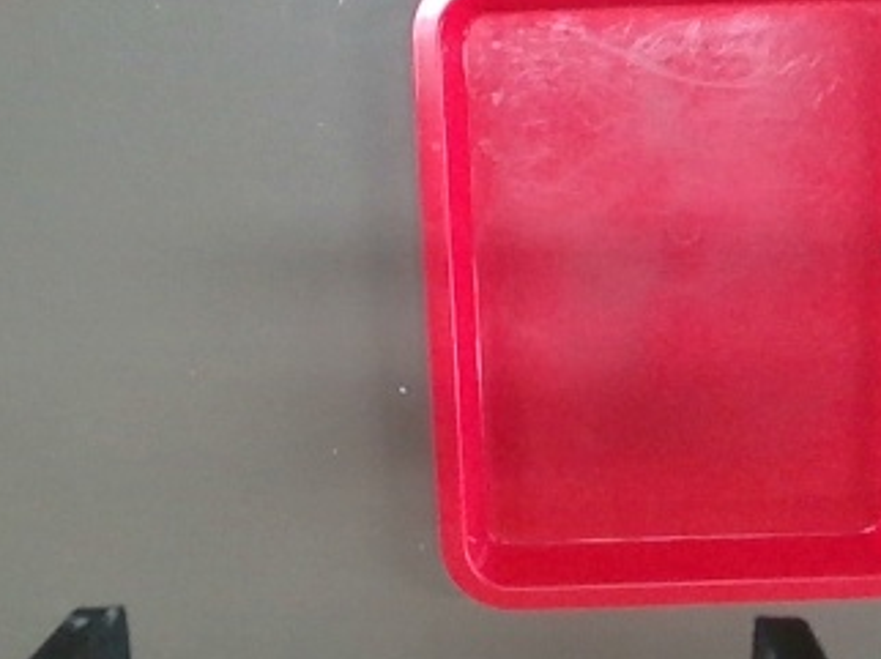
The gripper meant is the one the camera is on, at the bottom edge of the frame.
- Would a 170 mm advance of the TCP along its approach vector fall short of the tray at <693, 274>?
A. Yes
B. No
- A. Yes
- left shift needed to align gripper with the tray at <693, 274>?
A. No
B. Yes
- A. No
